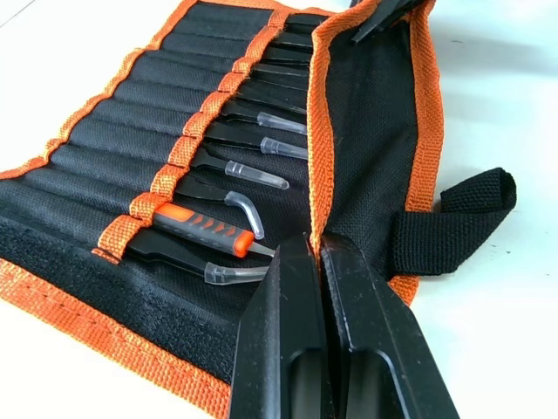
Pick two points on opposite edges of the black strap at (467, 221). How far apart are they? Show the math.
True size ≈ 4.8 cm
Endpoints: (388, 259), (515, 199)
Apparent size = √((515 − 388)² + (259 − 199)²) = 140 px
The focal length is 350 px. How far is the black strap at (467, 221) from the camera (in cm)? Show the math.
Distance = focal length × true size / apparent size = 350 × 4.8 / 140 = 12.0 cm
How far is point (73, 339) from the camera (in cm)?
9.9
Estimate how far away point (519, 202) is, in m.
0.124
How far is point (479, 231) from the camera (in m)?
0.109
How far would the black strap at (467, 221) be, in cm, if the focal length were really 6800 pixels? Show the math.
Distance = focal length × true size / apparent size = 6800 × 4.8 / 140 = 233.1 cm
